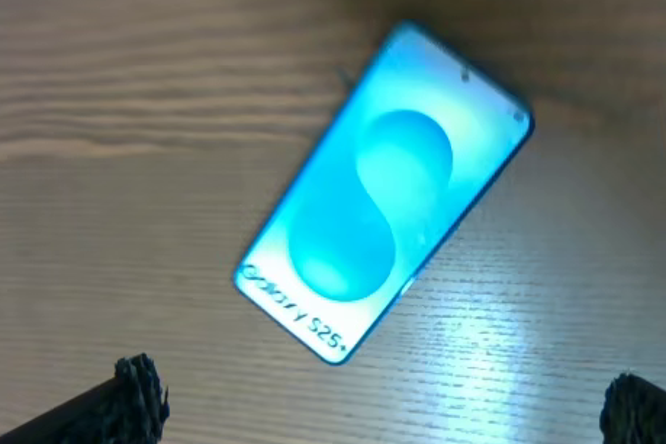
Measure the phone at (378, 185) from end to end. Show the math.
True size: about 15.7 cm
Endpoints: (273, 318), (472, 68)
Apparent size = sqrt((472 - 273)^2 + (318 - 68)^2) = 320 px
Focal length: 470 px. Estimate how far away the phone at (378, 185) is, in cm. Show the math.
Depth = focal length * true size / apparent size = 470 * 15.7 / 320 = 23.1 cm
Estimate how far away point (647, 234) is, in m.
0.209
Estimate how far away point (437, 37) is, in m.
0.212
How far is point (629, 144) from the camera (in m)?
0.204
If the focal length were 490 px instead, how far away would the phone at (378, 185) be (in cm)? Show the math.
Depth = focal length * true size / apparent size = 490 * 15.7 / 320 = 24.0 cm
